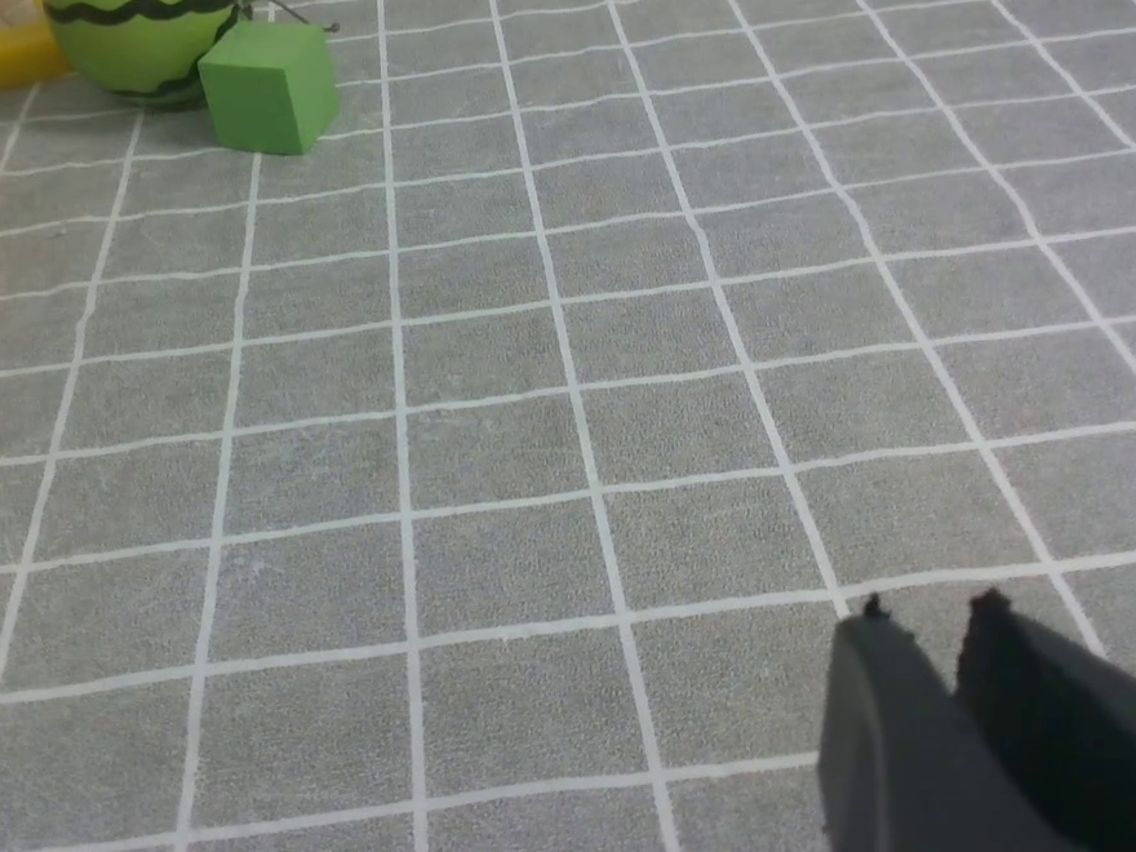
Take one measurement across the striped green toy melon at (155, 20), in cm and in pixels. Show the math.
Physical span: about 6.7 cm
Opposite edges: (49, 20), (238, 20)
Span in pixels = 238 - 49 = 189 px
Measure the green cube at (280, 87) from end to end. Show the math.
Physical span: about 4.9 cm
Opposite edges: (203, 87), (336, 87)
Span in pixels = 336 - 203 = 133 px
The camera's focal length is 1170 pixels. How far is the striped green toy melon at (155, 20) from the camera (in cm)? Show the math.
Depth = focal length * physical span / span in pixels = 1170 * 6.7 / 189 = 41.5 cm
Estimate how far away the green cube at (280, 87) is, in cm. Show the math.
Depth = focal length * physical span / span in pixels = 1170 * 4.9 / 133 = 43.1 cm
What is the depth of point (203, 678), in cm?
26.6
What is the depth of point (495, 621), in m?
0.27
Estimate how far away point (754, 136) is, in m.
0.41
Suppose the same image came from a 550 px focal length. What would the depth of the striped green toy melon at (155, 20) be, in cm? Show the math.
Depth = focal length * physical span / span in pixels = 550 * 6.7 / 189 = 19.5 cm
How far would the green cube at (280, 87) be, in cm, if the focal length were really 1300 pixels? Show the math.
Depth = focal length * physical span / span in pixels = 1300 * 4.9 / 133 = 47.9 cm
